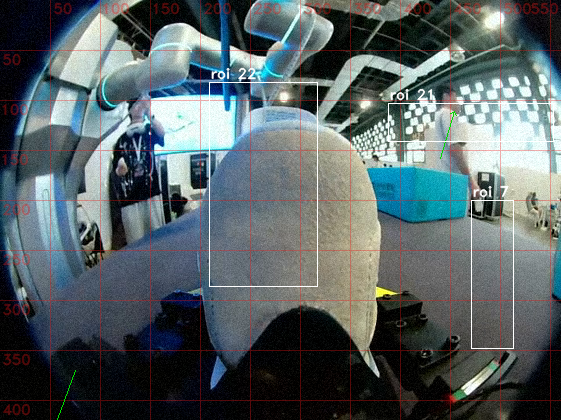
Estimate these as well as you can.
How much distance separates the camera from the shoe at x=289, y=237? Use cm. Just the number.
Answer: 6.4
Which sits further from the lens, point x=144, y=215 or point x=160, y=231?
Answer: point x=144, y=215
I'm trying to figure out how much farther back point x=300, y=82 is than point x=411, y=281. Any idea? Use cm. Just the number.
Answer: 520.3
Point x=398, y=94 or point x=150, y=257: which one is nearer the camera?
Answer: point x=150, y=257
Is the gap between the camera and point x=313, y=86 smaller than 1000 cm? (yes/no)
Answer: yes
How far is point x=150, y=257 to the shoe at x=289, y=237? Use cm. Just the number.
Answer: 27.9
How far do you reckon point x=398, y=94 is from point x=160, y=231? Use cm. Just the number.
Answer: 766.0
